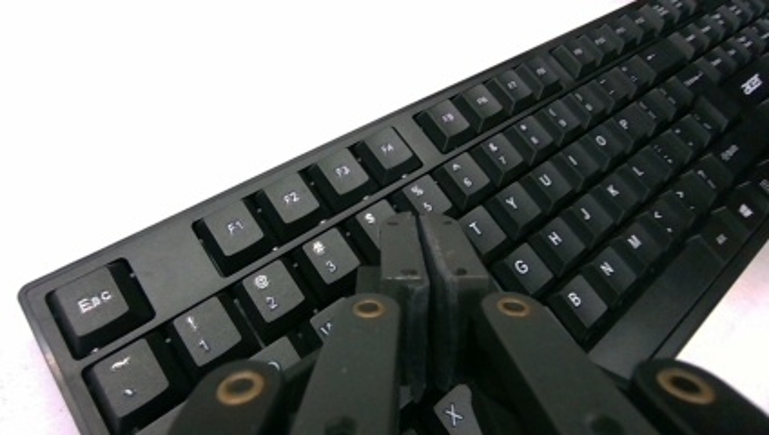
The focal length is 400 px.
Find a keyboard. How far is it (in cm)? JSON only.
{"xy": [586, 153], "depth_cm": 15.8}
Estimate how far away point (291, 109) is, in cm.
16.2
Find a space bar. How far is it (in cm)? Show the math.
Position in the image: (628, 345)
Edge pixels: (642, 296), (674, 325)
Apparent size = sqrt((674 - 642)^2 + (325 - 296)^2) = 43 px
Real size: about 1.5 cm
Depth = focal length * real size / apparent size = 400 * 1.5 / 43 = 14.0 cm
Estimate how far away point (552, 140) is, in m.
0.155
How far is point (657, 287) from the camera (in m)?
0.140
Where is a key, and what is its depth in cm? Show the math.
Position in the image: (100, 307)
Edge pixels: (83, 275), (115, 338)
Apparent size = sqrt((115 - 83)^2 + (338 - 275)^2) = 71 px
Real size: about 1.8 cm
Depth = focal length * real size / apparent size = 400 * 1.8 / 71 = 10.1 cm
